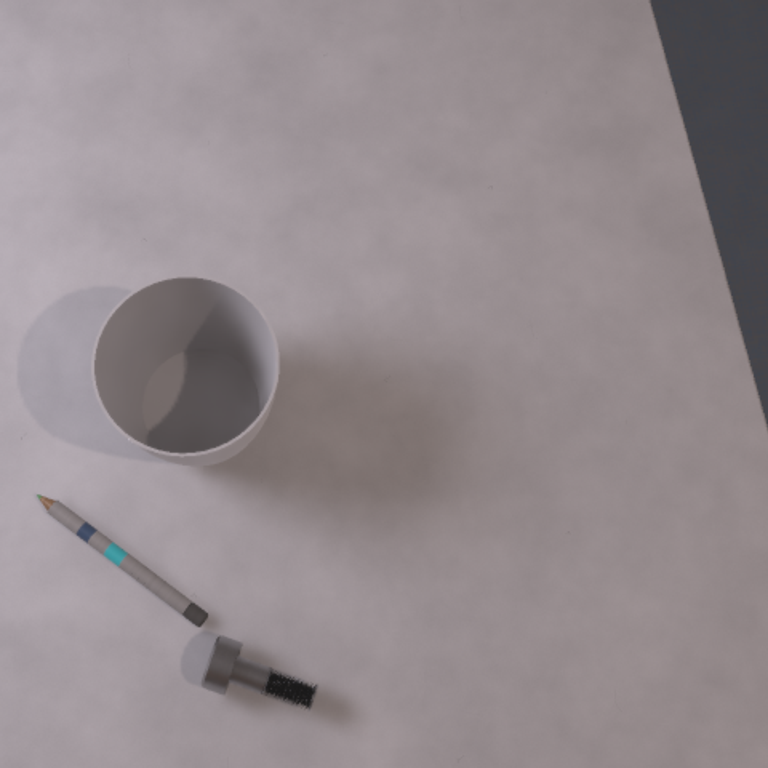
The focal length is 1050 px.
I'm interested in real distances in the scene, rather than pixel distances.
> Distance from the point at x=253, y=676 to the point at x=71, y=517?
approximately 140mm
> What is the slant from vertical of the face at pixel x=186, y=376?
approximately 90 deg
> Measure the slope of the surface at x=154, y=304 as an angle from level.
approximately 85 deg
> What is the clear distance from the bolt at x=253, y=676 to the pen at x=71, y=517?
approximately 13mm
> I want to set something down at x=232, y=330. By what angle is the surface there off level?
approximately 82 deg
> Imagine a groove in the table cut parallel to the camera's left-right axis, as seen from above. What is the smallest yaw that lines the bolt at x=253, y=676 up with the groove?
approximately 18 deg
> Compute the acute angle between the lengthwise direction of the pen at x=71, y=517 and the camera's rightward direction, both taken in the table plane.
approximately 35 deg
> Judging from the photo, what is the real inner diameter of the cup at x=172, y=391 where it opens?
approximately 94mm
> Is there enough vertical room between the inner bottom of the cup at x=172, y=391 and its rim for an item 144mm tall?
no
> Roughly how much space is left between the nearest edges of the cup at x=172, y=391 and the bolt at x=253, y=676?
approximately 96mm
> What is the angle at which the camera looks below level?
approximately 75 deg
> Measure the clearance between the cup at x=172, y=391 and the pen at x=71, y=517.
approximately 57mm
